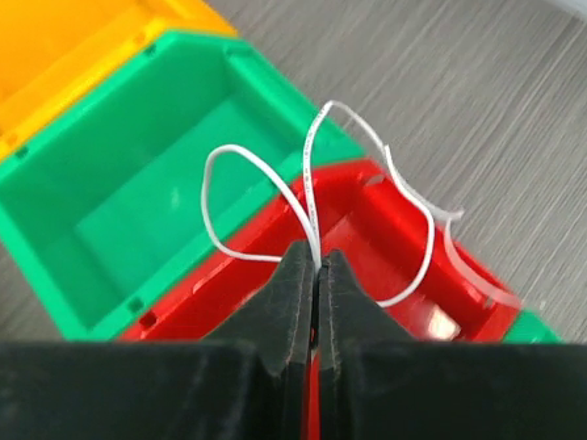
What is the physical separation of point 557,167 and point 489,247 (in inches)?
2.78

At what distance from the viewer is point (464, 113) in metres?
0.337

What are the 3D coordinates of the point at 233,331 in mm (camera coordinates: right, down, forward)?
(-10, 18, 87)

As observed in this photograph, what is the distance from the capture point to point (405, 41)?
36.0cm

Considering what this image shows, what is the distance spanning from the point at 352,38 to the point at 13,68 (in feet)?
0.772

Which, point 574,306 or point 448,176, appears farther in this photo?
point 448,176

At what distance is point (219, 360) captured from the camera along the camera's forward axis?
0.036 metres

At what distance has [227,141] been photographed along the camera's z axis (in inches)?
13.71

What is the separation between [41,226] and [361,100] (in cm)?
21.5

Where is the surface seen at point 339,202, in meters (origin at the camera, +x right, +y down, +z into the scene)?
(0.027, -0.010, 0.296)

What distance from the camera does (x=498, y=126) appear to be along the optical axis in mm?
331

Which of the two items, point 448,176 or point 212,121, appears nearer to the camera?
point 448,176

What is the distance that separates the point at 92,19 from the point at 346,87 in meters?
0.188

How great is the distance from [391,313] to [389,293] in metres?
0.012

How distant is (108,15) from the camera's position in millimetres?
376

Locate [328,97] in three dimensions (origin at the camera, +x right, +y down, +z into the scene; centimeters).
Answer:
(2.5, -8.5, 35.5)

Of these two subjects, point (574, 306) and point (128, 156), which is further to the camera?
point (128, 156)

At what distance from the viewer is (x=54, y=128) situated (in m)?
0.284

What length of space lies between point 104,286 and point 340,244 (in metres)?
0.143

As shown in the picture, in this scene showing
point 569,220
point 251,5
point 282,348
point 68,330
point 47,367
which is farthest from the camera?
point 251,5

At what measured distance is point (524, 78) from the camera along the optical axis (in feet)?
1.114

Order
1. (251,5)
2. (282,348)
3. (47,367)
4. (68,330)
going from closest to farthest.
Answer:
(47,367) → (282,348) → (68,330) → (251,5)

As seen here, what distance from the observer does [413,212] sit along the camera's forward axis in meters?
0.281
